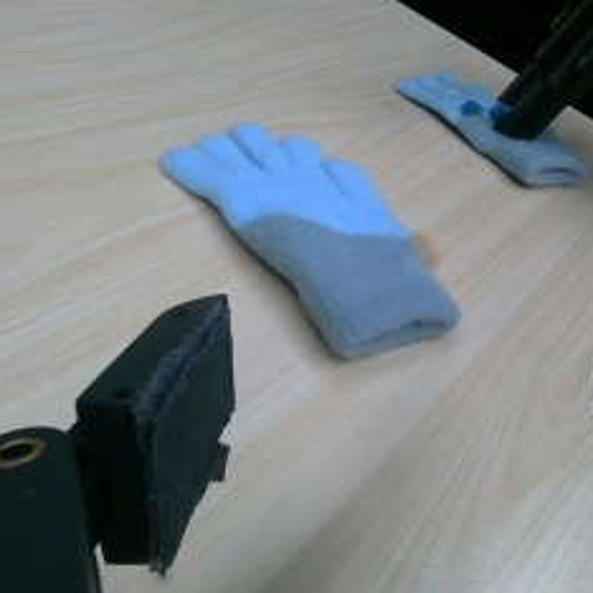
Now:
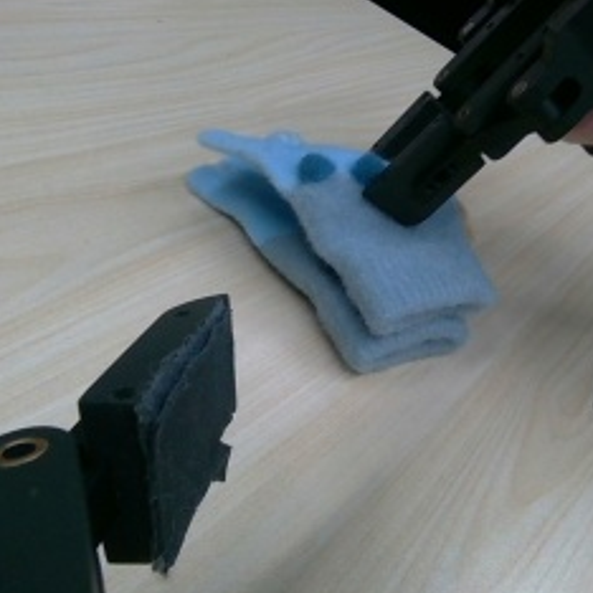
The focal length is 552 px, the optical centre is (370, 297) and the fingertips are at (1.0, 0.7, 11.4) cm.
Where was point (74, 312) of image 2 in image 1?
[39, 304]
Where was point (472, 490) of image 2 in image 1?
[465, 480]
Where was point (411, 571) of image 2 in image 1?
[401, 568]
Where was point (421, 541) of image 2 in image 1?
[412, 536]
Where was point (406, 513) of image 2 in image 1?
[396, 507]
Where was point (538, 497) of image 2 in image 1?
[534, 486]
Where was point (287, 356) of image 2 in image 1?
[270, 342]
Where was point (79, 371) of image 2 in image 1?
[45, 366]
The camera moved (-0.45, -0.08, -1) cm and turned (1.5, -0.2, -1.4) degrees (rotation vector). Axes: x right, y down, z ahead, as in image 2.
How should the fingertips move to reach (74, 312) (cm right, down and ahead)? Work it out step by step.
Same point in image 1: (39, 304)
Lens distortion: small
Without the rotation = (39, 304) rotated by (-1.5, 0.2, 1.4) degrees = (41, 310)
Disparity in x = 41 - 74 = -33 px
Pixels from centre = 41 - 370 = -329 px
Depth = (focal length × move right - pixels from centre × move ahead) / disparity = (552 × (-0.45) - (-329) × (-1)) / (-33) = (-248.4 - 329) / (-33) = -577.4 / (-33) = 17.5 cm
Right of the camera = (x - centre x) × depth / focal length = (74 - 370) × 17.5 / 552 = -9.4 cm
Down from the camera = (y - centre y) × depth / focal length = (312 - 297) × 17.5 / 552 = 0.5 cm
From the fingertips = (right, down, depth) - fingertips = (-9.4, 0.5, 17.5) - (1.0, 0.7, 11.4) = (-10.4, -0.2, 6.1) cm
Would the fingertips close on that exact spot? no
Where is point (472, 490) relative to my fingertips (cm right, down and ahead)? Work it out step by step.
Same point in image 1: (465, 480)
Lens distortion: small
Without the rotation = (465, 480) rotated by (-1.5, 0.2, 1.4) degrees = (463, 499)
Disparity in x = 463 - 472 = -9 px, too small to triangulate
Estimated depth ≈ 17.9 cm
Right of the camera = (x - centre x) × depth / focal length = (472 - 370) × 17.9 / 552 = 3.3 cm
Down from the camera = (y - centre y) × depth / focal length = (490 - 297) × 17.9 / 552 = 6.3 cm
From the fingertips = (right, down, depth) - fingertips = (3.3, 6.3, 17.9) - (1.0, 0.7, 11.4) = (2.3, 5.6, 6.5) cm
Would the fingertips close on that exact spot? no
